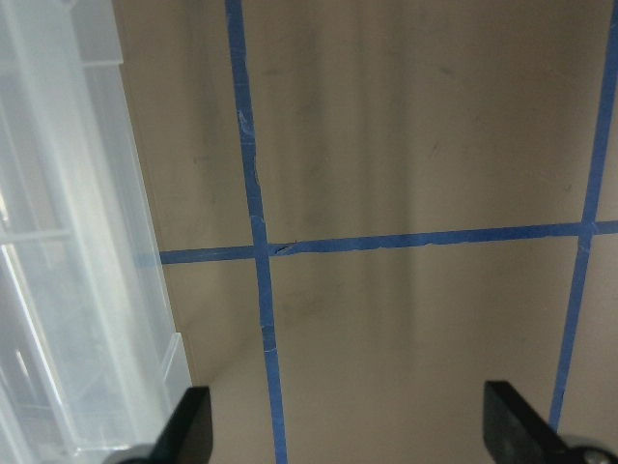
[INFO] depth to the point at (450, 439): 39.1 centimeters
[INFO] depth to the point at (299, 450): 39.1 centimeters
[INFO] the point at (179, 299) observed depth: 33.5 centimeters
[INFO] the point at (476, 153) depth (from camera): 30.4 centimeters
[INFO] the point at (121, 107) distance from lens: 28.3 centimeters
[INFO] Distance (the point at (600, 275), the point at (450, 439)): 18.5 centimeters
